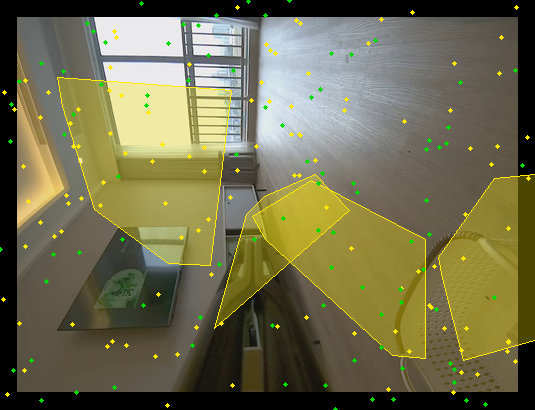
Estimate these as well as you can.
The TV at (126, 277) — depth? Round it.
2.0 m.

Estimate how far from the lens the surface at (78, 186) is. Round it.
3.3 m.

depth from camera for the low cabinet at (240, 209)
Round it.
2.4 m.

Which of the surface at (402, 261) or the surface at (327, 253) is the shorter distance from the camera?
The surface at (402, 261).

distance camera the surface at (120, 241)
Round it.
2.4 m.

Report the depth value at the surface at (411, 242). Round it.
0.7 m.

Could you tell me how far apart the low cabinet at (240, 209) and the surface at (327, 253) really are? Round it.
1.2 m.

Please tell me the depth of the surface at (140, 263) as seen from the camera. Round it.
2.2 m.

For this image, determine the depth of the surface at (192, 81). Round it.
3.8 m.

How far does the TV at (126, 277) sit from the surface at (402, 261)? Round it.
2.0 m.

